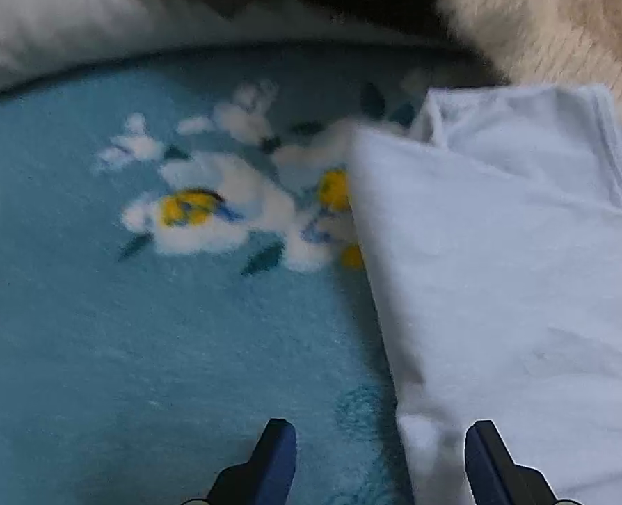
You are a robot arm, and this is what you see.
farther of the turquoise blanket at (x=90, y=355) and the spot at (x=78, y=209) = The spot at (x=78, y=209).
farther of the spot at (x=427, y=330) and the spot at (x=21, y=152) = The spot at (x=21, y=152).
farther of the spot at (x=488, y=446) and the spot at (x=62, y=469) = The spot at (x=62, y=469).
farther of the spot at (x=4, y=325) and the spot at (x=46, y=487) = The spot at (x=4, y=325).
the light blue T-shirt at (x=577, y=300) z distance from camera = 0.147 m.
